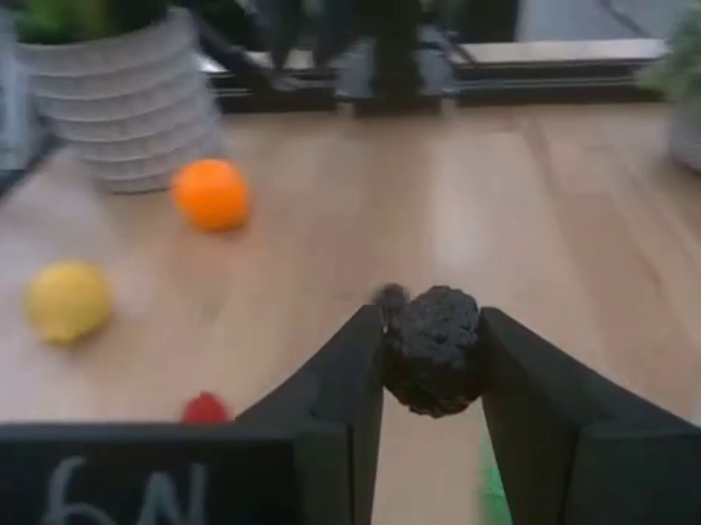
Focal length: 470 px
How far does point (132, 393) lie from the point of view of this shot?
0.273 m
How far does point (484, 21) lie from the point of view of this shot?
2.096 m
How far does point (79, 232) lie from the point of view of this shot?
0.392 m
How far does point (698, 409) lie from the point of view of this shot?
0.229 m
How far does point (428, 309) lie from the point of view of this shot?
0.100 m
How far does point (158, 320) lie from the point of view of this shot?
0.313 m
